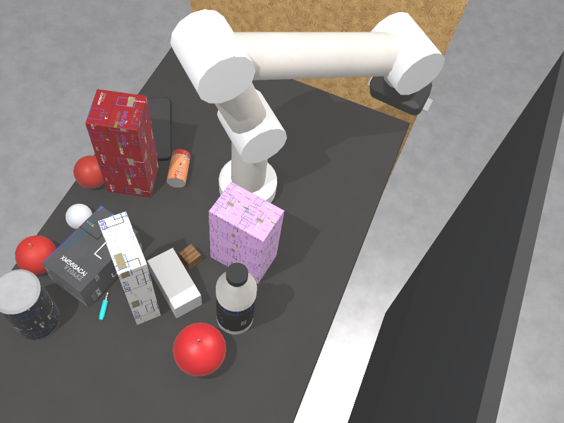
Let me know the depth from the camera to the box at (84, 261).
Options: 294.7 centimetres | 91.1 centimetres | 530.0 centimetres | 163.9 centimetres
91.1 centimetres
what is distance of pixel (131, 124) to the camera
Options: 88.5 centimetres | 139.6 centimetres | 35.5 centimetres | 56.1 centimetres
88.5 centimetres
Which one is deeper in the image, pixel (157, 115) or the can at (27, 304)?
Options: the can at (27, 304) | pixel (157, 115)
pixel (157, 115)
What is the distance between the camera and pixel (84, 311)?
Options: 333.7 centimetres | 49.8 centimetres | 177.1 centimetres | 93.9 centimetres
93.9 centimetres
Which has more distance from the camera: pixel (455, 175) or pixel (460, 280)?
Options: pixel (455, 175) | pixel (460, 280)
pixel (455, 175)
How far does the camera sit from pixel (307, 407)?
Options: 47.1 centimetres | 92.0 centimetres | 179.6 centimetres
179.6 centimetres
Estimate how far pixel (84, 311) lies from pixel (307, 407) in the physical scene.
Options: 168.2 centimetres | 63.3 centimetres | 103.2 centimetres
103.2 centimetres
